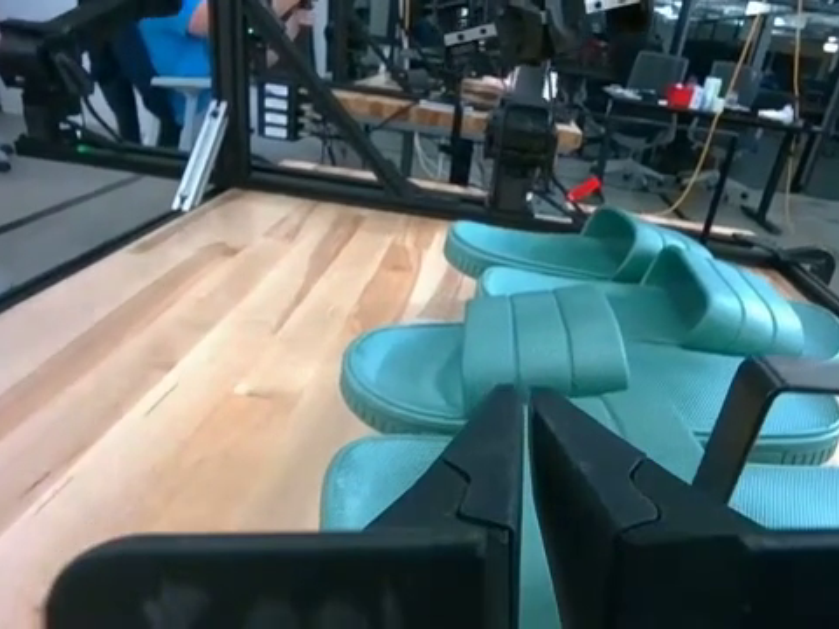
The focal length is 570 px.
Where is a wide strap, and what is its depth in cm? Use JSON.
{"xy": [635, 236], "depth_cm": 43.8}
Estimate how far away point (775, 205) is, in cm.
491.1
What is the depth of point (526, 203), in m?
0.74
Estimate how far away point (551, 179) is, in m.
0.74
